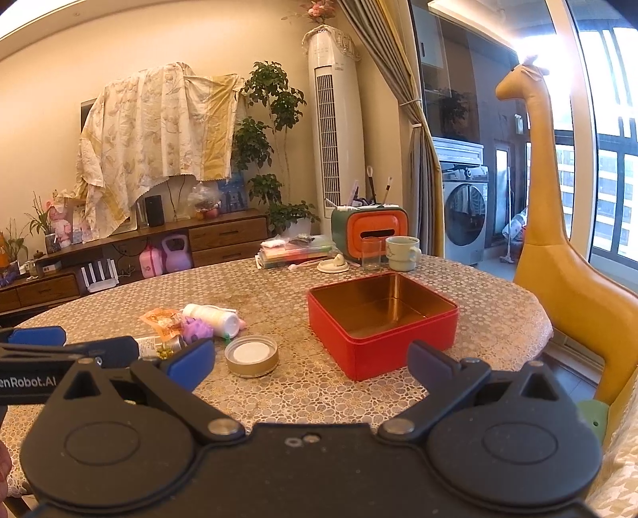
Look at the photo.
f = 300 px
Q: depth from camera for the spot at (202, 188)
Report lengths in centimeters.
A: 179.3 cm.
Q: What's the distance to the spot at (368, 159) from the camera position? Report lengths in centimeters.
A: 201.3 cm.
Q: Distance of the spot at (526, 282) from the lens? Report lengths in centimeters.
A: 90.3 cm.
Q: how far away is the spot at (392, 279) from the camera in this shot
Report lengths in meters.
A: 0.549 m.
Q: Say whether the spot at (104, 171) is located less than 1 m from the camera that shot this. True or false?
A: False.
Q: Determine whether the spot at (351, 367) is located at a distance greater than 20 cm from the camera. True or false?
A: True.
